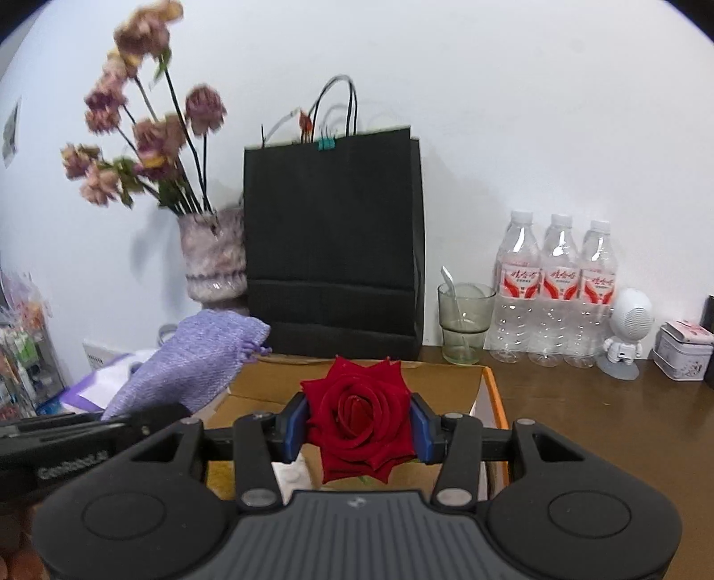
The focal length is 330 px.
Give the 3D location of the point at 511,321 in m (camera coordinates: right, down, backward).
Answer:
(0.226, -0.001, -0.455)

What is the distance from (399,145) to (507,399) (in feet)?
1.129

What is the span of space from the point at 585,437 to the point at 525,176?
368mm

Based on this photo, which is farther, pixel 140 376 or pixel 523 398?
pixel 523 398

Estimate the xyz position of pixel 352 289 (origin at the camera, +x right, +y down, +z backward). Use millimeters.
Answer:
(-9, -43, -442)

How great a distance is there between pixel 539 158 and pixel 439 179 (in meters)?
0.162

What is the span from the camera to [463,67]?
373mm

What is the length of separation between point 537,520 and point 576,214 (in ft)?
1.680

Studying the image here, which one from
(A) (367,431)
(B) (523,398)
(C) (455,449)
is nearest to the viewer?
(C) (455,449)

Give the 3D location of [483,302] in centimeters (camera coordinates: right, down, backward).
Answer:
(17.4, -2.6, -43.9)

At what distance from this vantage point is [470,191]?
450 millimetres

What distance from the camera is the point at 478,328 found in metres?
0.462

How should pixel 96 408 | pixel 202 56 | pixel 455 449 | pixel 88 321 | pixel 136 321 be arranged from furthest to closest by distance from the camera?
pixel 88 321
pixel 136 321
pixel 202 56
pixel 96 408
pixel 455 449

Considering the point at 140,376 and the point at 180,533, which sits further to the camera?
the point at 140,376

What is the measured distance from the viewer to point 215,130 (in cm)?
37.5

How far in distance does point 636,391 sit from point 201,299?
71.0 centimetres

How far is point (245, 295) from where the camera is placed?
1.802 feet

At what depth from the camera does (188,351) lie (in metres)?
0.184

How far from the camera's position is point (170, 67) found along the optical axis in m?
0.483

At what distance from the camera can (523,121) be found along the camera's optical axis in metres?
0.381

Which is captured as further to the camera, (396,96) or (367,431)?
(396,96)

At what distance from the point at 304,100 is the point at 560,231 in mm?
454

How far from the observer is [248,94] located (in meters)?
0.477
